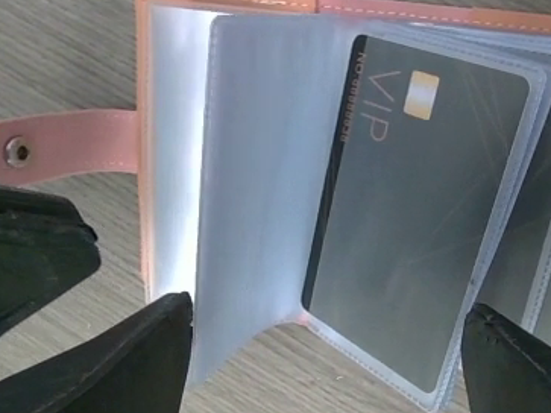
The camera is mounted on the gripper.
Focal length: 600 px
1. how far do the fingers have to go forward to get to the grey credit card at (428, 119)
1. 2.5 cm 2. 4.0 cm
2
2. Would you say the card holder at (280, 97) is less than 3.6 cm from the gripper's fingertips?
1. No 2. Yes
1
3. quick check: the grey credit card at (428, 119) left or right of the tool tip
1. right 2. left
1
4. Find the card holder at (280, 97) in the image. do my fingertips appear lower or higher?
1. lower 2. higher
1
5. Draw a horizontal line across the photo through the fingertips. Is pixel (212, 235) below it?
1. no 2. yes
1
